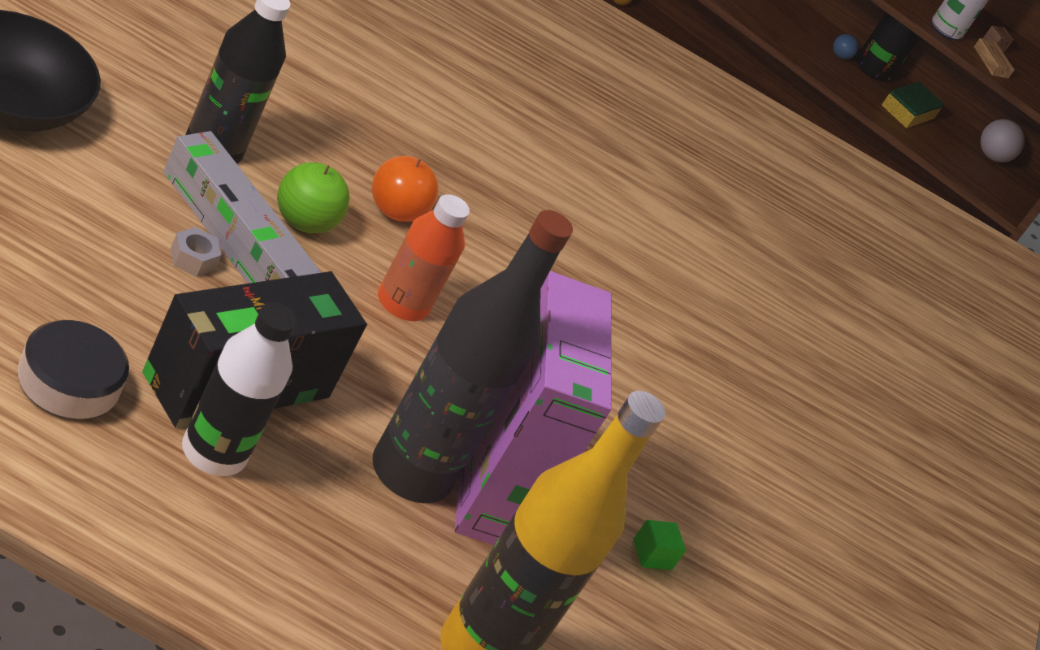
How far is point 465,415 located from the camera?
1.588m

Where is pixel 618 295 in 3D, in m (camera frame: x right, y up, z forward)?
(0.101, 0.030, 1.984)

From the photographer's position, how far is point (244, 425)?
1.548 meters

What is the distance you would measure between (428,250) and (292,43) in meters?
0.406

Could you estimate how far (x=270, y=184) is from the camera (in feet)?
6.162

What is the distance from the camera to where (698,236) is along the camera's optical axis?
6.953 feet

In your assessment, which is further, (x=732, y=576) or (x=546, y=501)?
(x=732, y=576)

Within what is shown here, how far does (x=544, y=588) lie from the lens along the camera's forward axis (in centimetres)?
146.7

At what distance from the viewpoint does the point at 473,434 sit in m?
1.610

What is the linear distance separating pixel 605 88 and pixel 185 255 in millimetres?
692

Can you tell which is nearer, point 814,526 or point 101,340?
point 101,340

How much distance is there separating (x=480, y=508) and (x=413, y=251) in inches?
10.70

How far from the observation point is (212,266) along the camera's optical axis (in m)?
1.750

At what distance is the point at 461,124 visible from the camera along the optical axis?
208.2cm

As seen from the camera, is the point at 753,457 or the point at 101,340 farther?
the point at 753,457

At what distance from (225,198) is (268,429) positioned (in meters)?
0.240

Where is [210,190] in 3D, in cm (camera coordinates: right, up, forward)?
(-28.4, 12.3, 177.5)
